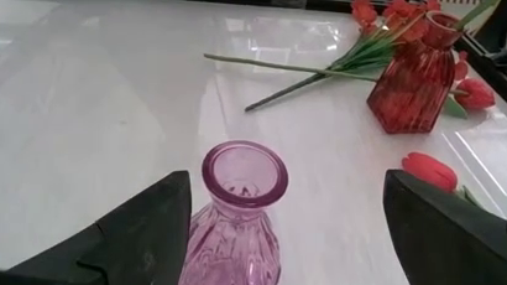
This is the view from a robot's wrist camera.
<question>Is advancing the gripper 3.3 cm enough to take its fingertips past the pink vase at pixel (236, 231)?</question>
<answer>No.</answer>
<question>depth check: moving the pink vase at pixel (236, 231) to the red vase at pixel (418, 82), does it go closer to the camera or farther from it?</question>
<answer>Farther.</answer>
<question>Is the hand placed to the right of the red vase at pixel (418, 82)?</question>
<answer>No.</answer>
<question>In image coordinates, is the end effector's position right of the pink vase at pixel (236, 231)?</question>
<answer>Yes.</answer>
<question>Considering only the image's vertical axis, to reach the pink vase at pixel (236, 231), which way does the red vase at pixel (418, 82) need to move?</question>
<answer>Down.</answer>
